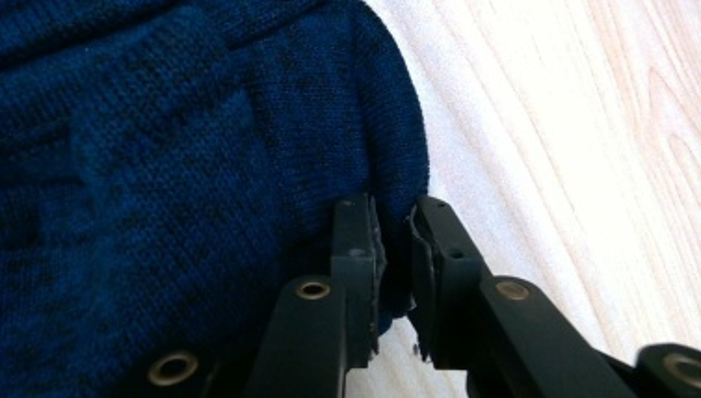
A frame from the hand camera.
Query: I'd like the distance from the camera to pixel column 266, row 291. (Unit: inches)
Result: approx. 3.6 in
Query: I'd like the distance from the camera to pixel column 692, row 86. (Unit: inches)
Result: approx. 6.2 in
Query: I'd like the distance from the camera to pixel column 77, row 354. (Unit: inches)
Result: approx. 3.1 in
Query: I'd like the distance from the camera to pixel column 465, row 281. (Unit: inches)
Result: approx. 2.9 in
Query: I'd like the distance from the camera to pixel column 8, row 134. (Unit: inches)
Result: approx. 3.0 in
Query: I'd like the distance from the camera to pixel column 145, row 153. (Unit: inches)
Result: approx. 3.2 in
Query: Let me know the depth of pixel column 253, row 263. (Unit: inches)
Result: approx. 3.5 in
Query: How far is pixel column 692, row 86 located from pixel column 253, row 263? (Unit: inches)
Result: approx. 7.2 in
